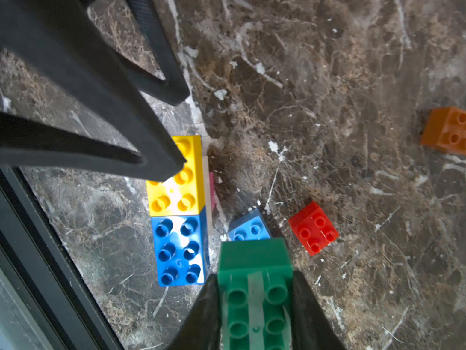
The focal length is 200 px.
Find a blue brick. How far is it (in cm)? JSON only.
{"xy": [179, 233], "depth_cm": 13.2}
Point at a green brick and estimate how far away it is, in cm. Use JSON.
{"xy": [255, 269], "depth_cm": 8.4}
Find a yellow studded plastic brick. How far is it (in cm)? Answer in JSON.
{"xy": [177, 195], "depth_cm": 12.8}
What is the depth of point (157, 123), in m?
0.078
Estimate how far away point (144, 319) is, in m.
0.208
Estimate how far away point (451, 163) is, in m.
0.196
